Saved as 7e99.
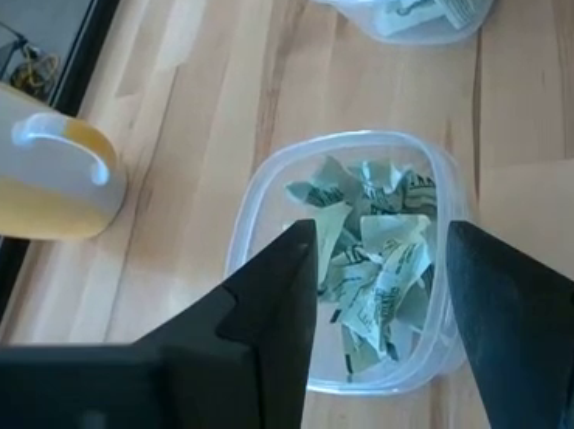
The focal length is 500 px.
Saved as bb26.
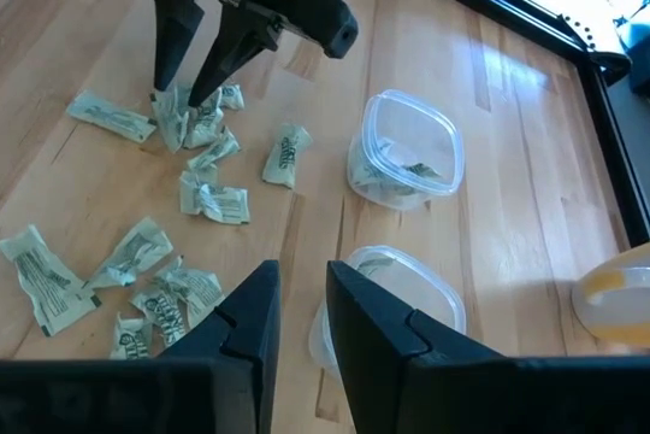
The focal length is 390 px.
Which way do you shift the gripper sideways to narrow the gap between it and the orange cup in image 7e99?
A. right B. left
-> B. left
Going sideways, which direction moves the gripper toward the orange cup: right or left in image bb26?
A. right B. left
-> A. right
